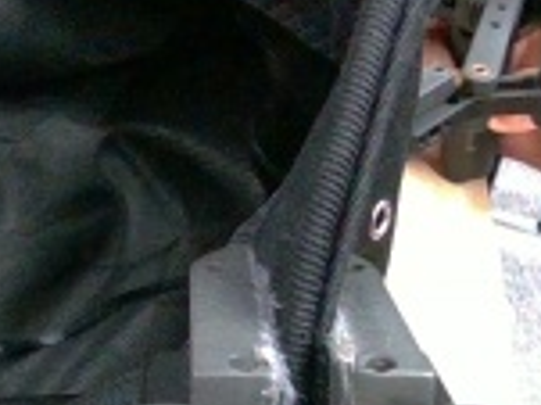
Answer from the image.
Q1. Which lies at the greater depth: pixel x=349, y=399 or pixel x=73, y=177?
A1. Pixel x=73, y=177.

Q2. For pixel x=535, y=216 and pixel x=37, y=206, which is farther from the camera?
A2. Pixel x=535, y=216.

Q3. How far off is pixel x=130, y=77 from whoever took this picture? No need to be exact.
A3. Around 28cm.

Q4. how far away is pixel x=23, y=102 from the camera in this shot
No need to be exact.
A4. Around 28cm.

Q5. What distance is pixel x=141, y=159 from the camera at? No need to be exact.
A5. Around 28cm.

